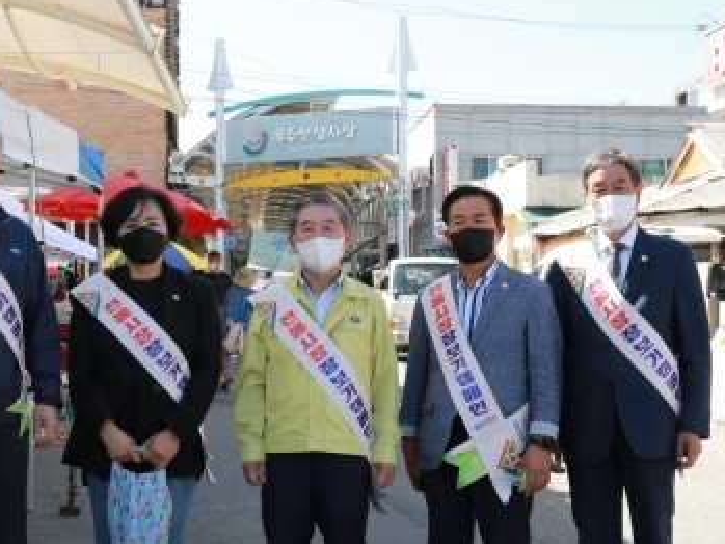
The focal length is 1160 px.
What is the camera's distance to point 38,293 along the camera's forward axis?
4.11 meters

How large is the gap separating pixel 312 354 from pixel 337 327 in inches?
5.8

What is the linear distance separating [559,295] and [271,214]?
5474cm

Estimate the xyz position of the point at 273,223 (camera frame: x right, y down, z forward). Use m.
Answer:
(-4.92, -2.68, 63.99)

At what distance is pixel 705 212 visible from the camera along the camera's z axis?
73.2ft

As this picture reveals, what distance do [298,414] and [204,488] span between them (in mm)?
4868

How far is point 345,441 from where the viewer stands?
13.7ft

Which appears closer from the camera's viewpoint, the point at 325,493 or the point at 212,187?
the point at 325,493

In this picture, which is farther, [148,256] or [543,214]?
[543,214]

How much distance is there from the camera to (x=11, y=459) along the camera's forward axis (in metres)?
3.92

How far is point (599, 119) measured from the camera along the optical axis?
46360 millimetres

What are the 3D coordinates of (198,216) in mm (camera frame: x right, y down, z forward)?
(-2496, -841, 17600)

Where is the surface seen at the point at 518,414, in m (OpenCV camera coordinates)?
(0.56, 0.51, 4.26)

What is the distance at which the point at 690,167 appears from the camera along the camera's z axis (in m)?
29.7

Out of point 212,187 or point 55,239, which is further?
point 212,187

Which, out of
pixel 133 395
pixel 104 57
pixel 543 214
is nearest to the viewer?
pixel 133 395

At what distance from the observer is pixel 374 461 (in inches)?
167

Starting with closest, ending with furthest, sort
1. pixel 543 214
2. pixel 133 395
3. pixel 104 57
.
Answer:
1. pixel 133 395
2. pixel 104 57
3. pixel 543 214

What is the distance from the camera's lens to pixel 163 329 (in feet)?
13.5

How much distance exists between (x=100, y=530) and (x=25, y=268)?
3.25ft

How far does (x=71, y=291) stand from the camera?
4.18 metres

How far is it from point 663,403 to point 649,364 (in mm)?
152

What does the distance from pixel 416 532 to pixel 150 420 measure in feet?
12.1
